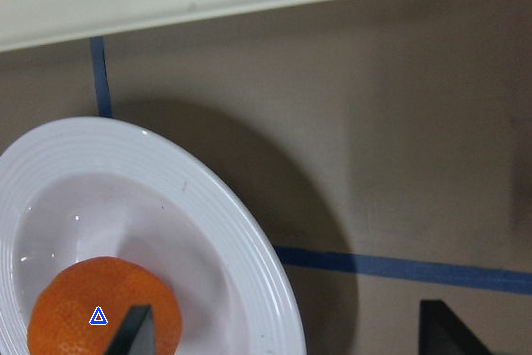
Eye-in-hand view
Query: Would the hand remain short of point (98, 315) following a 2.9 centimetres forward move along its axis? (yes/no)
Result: yes
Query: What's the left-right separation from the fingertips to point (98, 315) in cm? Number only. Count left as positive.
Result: 8.3
